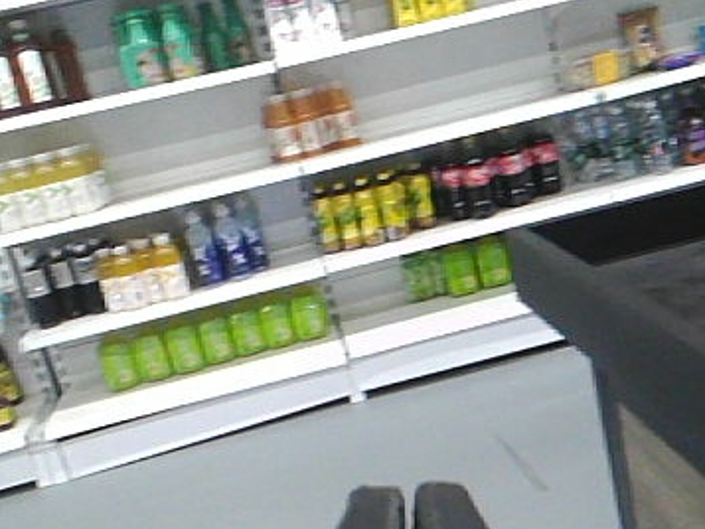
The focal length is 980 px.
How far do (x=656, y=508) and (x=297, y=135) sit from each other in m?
1.914

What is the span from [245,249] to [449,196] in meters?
0.630

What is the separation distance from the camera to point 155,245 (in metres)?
2.798

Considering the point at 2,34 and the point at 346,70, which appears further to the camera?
the point at 346,70

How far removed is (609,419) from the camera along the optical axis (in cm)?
124.2

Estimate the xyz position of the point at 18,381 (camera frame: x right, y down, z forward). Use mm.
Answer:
(-1031, 367, 3081)

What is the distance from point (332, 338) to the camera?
2997 millimetres

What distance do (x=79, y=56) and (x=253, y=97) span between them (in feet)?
1.654

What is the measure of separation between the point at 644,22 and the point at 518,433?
55.80 inches

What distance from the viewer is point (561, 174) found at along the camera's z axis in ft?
9.872

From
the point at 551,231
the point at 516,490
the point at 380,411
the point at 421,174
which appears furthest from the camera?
the point at 421,174

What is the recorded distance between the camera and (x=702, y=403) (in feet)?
2.496

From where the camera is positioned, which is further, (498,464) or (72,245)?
(72,245)

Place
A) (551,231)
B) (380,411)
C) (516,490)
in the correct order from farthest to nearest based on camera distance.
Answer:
(380,411), (516,490), (551,231)

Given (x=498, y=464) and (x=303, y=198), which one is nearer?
(x=498, y=464)

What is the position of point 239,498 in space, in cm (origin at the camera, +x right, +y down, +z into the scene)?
(-27.9, 58.2, 241.4)

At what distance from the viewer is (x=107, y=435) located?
278.2 centimetres

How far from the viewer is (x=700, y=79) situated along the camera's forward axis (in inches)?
118.01

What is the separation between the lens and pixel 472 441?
2.407m

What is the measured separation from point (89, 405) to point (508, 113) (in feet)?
4.950

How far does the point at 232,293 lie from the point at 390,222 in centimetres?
51.1

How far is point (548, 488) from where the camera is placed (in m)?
2.089

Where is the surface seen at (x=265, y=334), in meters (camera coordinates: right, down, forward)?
(-0.265, 0.216, 2.981)
